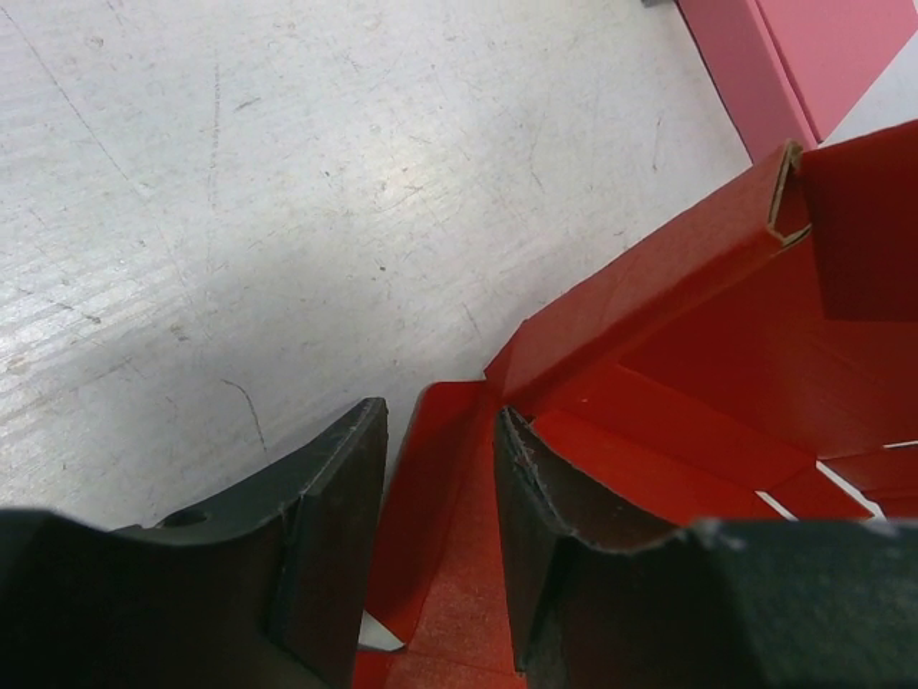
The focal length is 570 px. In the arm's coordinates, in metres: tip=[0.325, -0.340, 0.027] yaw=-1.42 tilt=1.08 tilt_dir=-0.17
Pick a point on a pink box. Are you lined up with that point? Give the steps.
Pink box: pixel (792, 63)
Where the gripper would land if it went straight down: (420, 415)
Error right in the picture ~ 0.141 m
Error up in the picture ~ 0.134 m
Picture right, in the arm's axes = (cos(yaw), sin(yaw)) = (cos(-1.42), sin(-1.42)) = (0.150, -0.989)
Picture up, in the arm's axes = (-sin(yaw), cos(yaw)) = (0.989, 0.150)
Move = error right * picture right + error up * picture up = 0.141 * (0.150, -0.989) + 0.134 * (0.989, 0.150) = (0.154, -0.119) m
Target = tip + move = (0.325, -0.340) + (0.154, -0.119) = (0.479, -0.459) m
Length of the move = sqrt(0.154**2 + (-0.119)**2) = 0.195 m
Lined up (within 0.02 m)? 0.195 >= 0.02, so no
